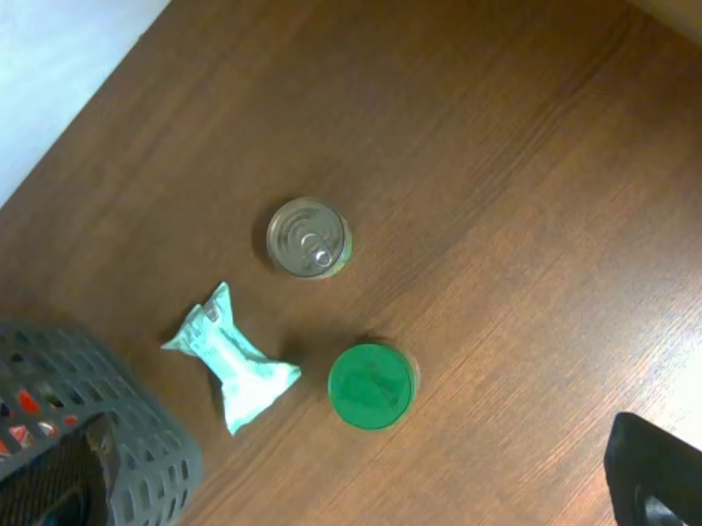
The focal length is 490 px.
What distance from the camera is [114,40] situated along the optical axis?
0.524m

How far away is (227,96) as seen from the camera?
0.516m

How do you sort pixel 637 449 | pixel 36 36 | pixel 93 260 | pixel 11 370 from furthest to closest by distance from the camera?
pixel 93 260 > pixel 36 36 > pixel 11 370 > pixel 637 449

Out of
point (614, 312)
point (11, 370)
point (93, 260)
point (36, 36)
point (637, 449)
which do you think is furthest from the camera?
point (93, 260)

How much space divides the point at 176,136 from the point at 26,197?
0.637 ft

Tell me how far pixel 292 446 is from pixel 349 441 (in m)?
0.055

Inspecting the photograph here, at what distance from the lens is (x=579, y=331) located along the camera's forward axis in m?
0.422

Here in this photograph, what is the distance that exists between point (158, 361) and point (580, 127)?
47.1 cm

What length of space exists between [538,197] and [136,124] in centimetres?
43.0

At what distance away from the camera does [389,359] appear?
36.9 centimetres

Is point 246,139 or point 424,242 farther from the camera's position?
point 246,139

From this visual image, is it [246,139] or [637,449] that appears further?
[246,139]

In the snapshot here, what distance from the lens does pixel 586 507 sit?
40.5 cm

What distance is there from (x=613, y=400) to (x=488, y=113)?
0.282m

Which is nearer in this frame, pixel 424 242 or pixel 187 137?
pixel 424 242

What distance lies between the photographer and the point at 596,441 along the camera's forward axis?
1.342 ft

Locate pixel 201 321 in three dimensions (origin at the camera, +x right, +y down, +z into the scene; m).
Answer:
(-0.139, 0.054, 0.455)

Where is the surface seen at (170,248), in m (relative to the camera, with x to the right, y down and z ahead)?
(-0.188, -0.016, 0.510)

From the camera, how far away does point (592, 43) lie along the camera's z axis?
445 millimetres

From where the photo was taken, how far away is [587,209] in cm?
43.1

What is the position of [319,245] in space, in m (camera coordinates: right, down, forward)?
(-0.028, -0.016, 0.444)

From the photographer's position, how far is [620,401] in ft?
1.341

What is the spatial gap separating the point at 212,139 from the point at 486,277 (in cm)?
31.6
